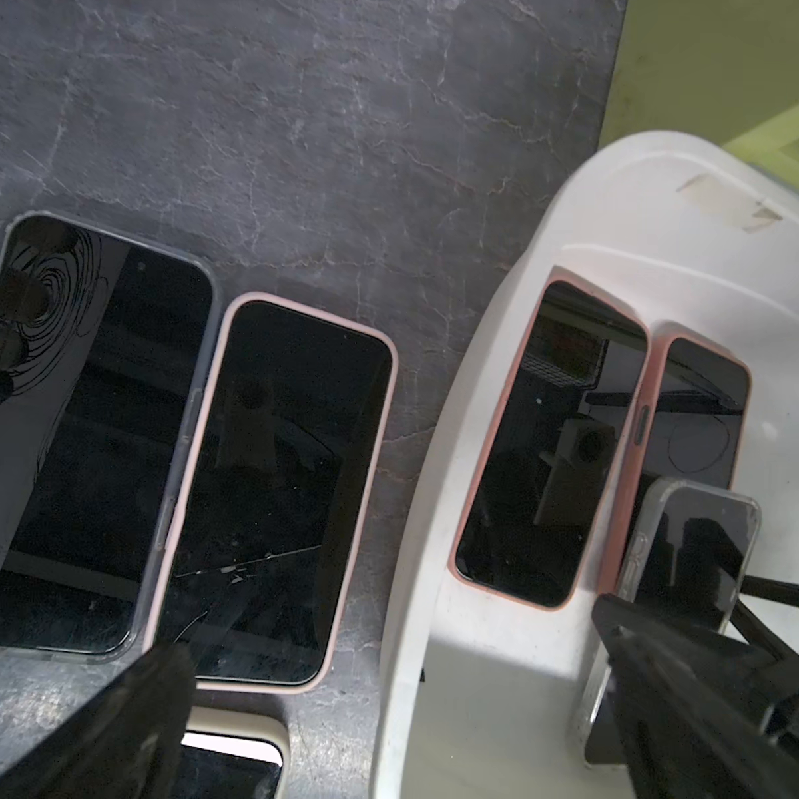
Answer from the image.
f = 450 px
Q: Could you tell me how far to the left or right the phone located at x=266, y=528 is from the fingers in centimeters?
A: 5.5 cm to the left
Q: At what distance from the camera does the phone located at x=266, y=528 appear in centimeters?
A: ~18.7 cm
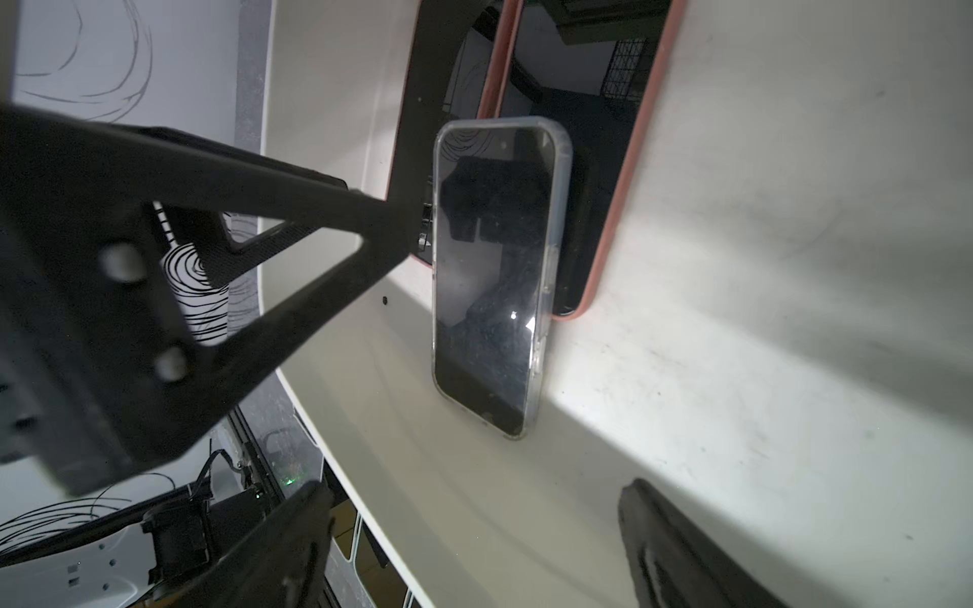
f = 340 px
Q: Could you tell me how far to the left or right the phone located at x=501, y=161 is from the fingers in centimeters?
A: 1.0 cm to the right
Q: At what distance from the camera does the phone located at x=501, y=161 appear in centimeters?
A: ~15.9 cm
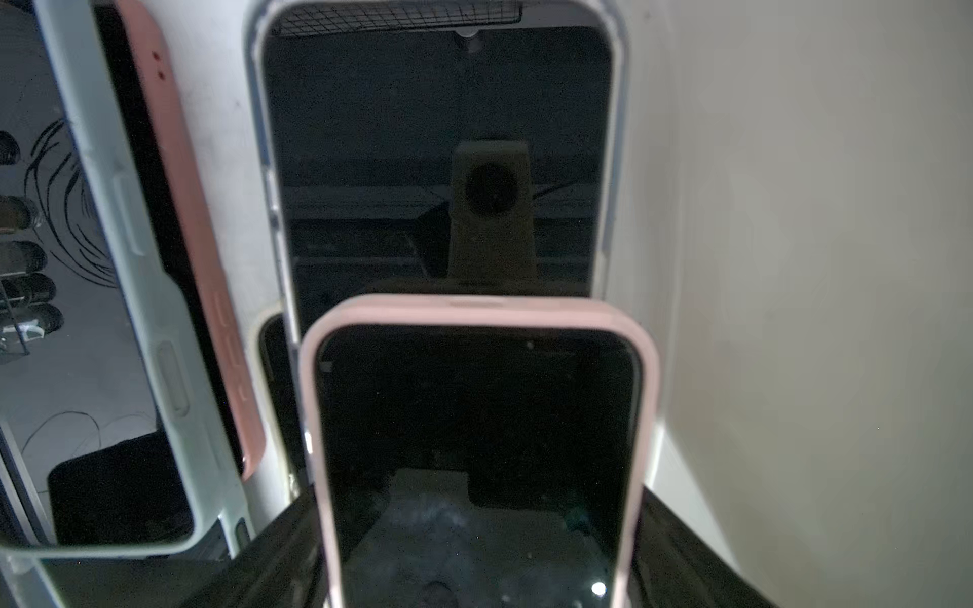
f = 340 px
Q: Could you tell me how far to the left or right the pink-cased phone located at x=150, y=53 is from the fingers in centimeters?
A: 9.1 cm to the left
Q: At what distance from the camera does the pink-cased phone located at x=150, y=53 appear in centimeters?
A: ~9.3 cm
